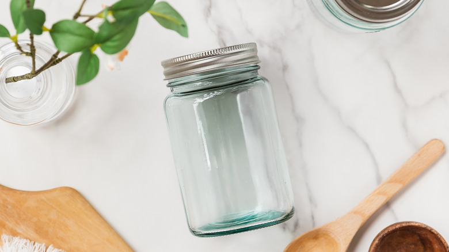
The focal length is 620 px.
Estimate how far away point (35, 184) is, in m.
0.503
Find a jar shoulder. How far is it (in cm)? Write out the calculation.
Location: (221, 90)
Edge pixels: (165, 99), (269, 82)
Size in pixels = √((269 - 165)² + (99 - 82)²) = 105 px
Physical size ≈ 7.7 cm
Distance = focal length · physical size / size in pixels = 620 · 7.7 / 105 = 45.5 cm
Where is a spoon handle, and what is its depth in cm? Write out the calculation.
Location: (399, 179)
Edge pixels: (358, 215), (442, 142)
Size in pixels = √((442 - 358)² + (215 - 142)²) = 111 px
Physical size ≈ 8.9 cm
Distance = focal length · physical size / size in pixels = 620 · 8.9 / 111 = 49.7 cm
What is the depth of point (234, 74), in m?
0.445
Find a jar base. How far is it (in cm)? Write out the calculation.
Location: (242, 222)
Edge pixels: (191, 232), (294, 212)
Size in pixels = √((294 - 191)² + (232 - 212)²) = 105 px
Physical size ≈ 7.9 cm
Distance = focal length · physical size / size in pixels = 620 · 7.9 / 105 = 46.6 cm
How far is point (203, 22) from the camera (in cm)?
49.5
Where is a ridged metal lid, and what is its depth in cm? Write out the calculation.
Location: (210, 60)
Edge pixels: (163, 69), (257, 51)
Size in pixels = √((257 - 163)² + (69 - 51)²) = 96 px
Physical size ≈ 6.6 cm
Distance = focal length · physical size / size in pixels = 620 · 6.6 / 96 = 42.6 cm
